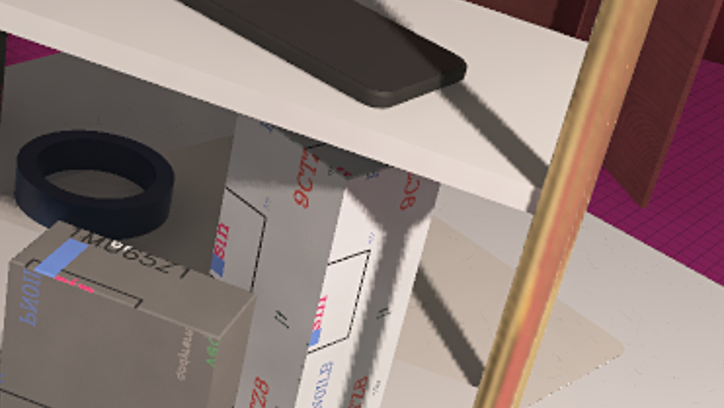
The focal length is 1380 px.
[request] Please report the distance between the lens and the spot at (250,264). Measure in centimeters. No need to be exact.
[reply] 69
[request] Please report the distance between the lens and the spot at (305,143). Measure in centimeters. No need to be exact.
[reply] 65
[request] Please report the distance between the lens and the spot at (410,342). Measure in centimeters. No need to be exact.
[reply] 87
[request] Please report the distance between the lens and the spot at (342,373). Measure in centimeters. No need to be exact.
[reply] 71
[request] Please report the distance between the lens and the spot at (96,57). Measure in centimeters. No need to be exact.
[reply] 60
[request] Please report the distance between the lens and the spot at (121,213). Measure in centimeters. No need to be exact.
[reply] 90
